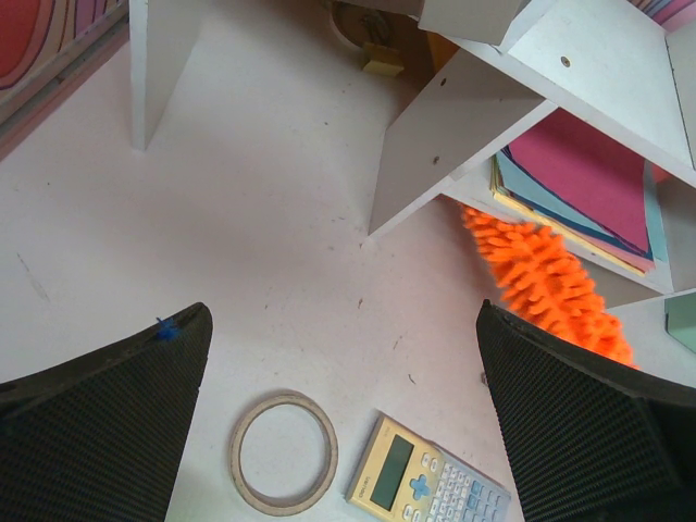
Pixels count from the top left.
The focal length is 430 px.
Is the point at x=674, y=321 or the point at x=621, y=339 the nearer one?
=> the point at x=621, y=339
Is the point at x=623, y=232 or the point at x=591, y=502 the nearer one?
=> the point at x=591, y=502
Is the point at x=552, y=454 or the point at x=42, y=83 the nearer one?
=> the point at x=552, y=454
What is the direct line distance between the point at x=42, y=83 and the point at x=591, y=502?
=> approx. 0.491 m
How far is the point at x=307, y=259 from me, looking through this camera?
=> approx. 0.424 m
